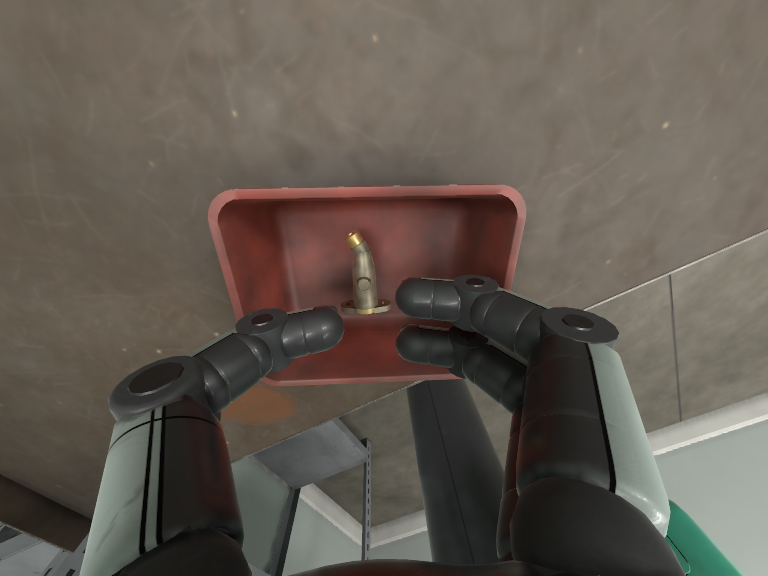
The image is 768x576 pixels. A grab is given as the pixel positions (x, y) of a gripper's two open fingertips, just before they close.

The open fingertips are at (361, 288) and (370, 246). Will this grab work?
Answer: No

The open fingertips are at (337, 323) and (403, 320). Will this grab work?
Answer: No

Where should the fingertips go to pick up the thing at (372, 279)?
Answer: [[336, 263], [393, 261]]

